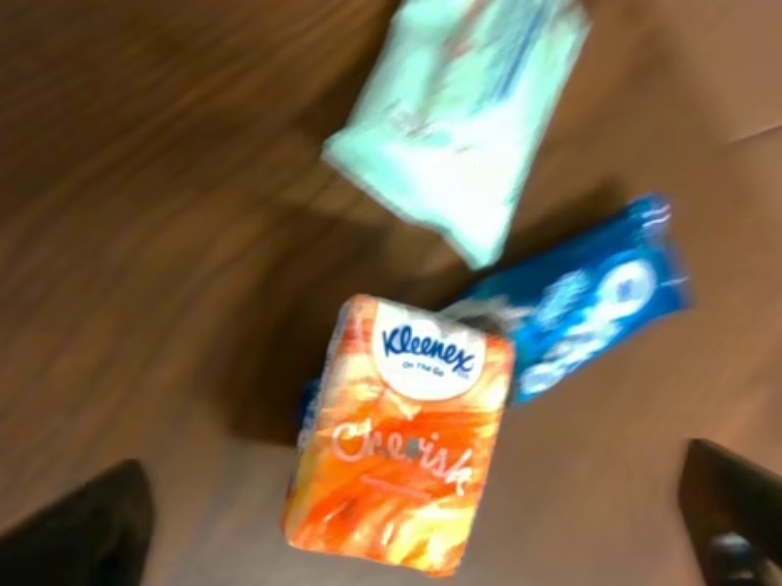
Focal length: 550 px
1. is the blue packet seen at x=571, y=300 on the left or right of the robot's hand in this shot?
right
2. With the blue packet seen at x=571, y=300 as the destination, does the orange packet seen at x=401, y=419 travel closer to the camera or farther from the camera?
farther
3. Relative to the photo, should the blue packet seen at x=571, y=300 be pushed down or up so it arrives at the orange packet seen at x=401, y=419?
down
